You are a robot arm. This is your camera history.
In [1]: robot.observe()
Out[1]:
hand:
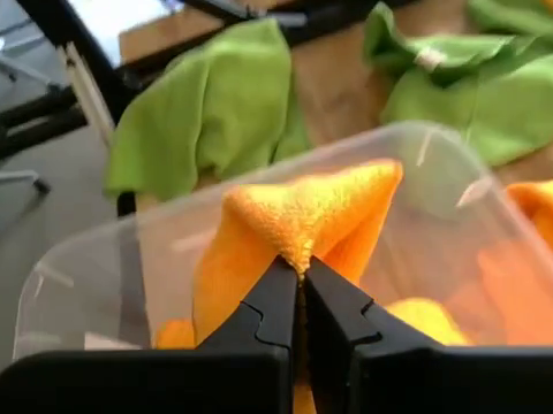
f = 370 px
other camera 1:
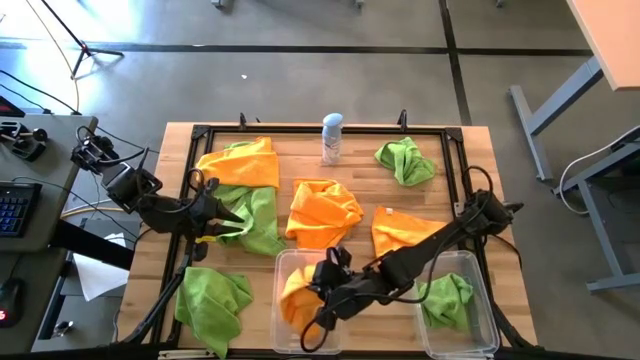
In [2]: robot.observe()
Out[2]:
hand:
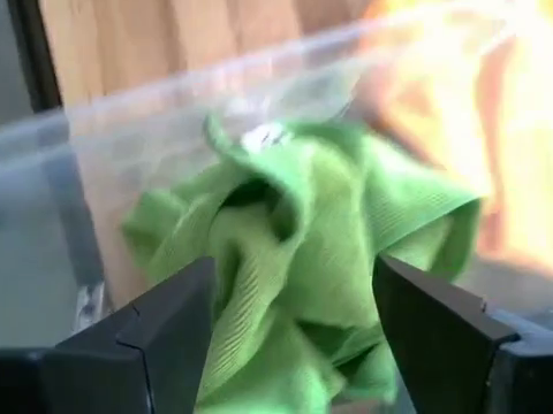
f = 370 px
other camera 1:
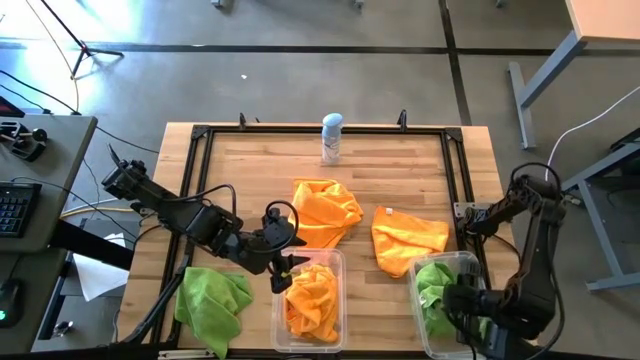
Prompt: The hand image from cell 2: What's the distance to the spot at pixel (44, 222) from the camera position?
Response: The distance between the camera and the spot at pixel (44, 222) comes out to 269 millimeters.

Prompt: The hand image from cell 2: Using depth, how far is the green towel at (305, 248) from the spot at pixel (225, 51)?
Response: The segment joining the green towel at (305, 248) and the spot at pixel (225, 51) has a length of 184 millimeters.

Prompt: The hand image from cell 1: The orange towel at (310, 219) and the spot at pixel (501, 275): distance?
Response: The real-world distance between the orange towel at (310, 219) and the spot at pixel (501, 275) is approximately 263 millimeters.

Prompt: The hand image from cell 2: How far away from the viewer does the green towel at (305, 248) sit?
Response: The z-distance from the camera to the green towel at (305, 248) is 163 millimeters.

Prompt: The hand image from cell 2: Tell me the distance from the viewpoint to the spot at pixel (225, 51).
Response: The spot at pixel (225, 51) appears at a camera distance of 278 millimeters.

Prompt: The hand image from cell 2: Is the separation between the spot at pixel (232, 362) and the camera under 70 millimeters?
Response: Nope

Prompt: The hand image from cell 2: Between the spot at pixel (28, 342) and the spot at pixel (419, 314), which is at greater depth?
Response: Of the spot at pixel (28, 342) and the spot at pixel (419, 314), the camera is farther from the spot at pixel (28, 342).

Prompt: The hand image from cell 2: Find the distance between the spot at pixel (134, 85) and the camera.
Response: The distance between the lens and the spot at pixel (134, 85) is 272 millimeters.

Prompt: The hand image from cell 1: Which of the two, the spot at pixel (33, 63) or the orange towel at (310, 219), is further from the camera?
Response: Between the spot at pixel (33, 63) and the orange towel at (310, 219), the greater distance from the camera belongs to the spot at pixel (33, 63).

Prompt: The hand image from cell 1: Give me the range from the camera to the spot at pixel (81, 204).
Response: The spot at pixel (81, 204) has a depth from the camera of 1515 millimeters.

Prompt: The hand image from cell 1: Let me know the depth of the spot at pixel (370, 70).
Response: The distance between the camera and the spot at pixel (370, 70) comes out to 442 millimeters.

